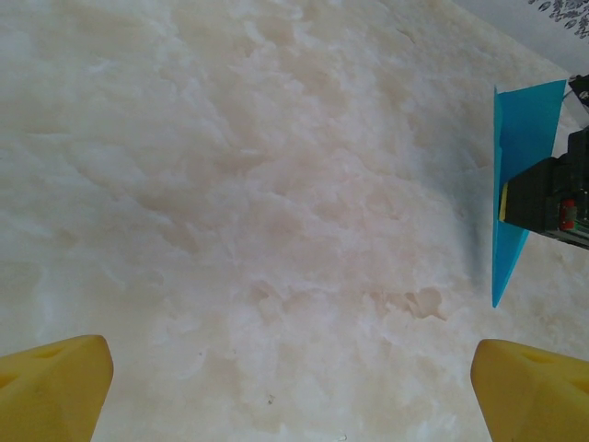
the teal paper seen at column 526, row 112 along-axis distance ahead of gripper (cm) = 24.2
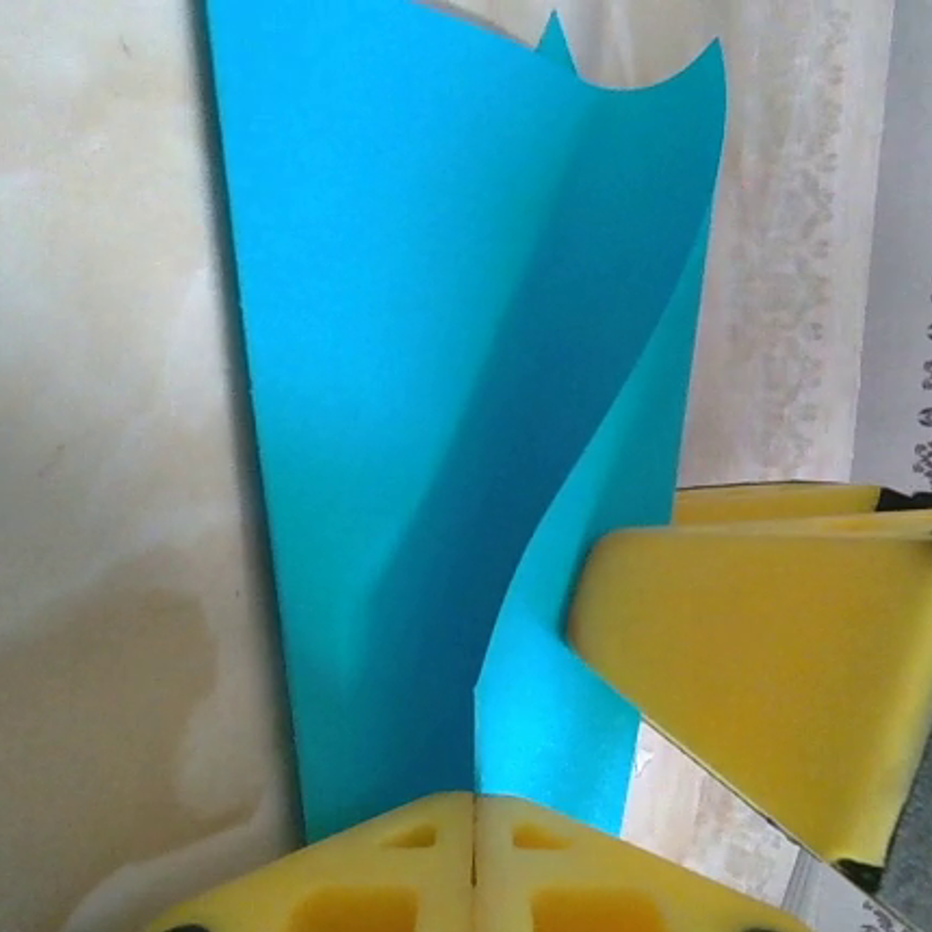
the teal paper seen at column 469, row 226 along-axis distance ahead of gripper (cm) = 2.9
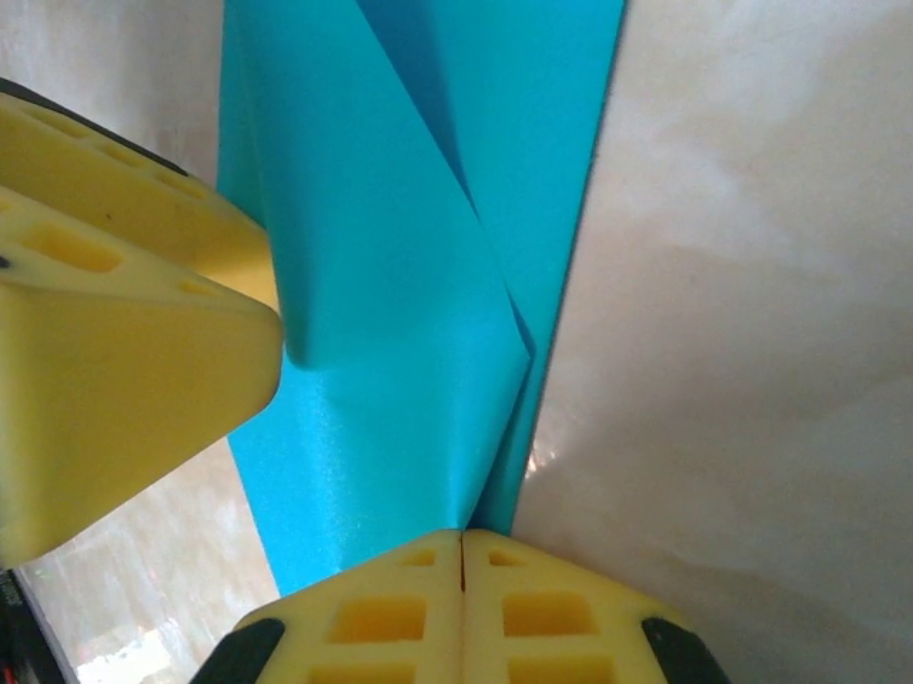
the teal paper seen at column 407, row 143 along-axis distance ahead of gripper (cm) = 2.3
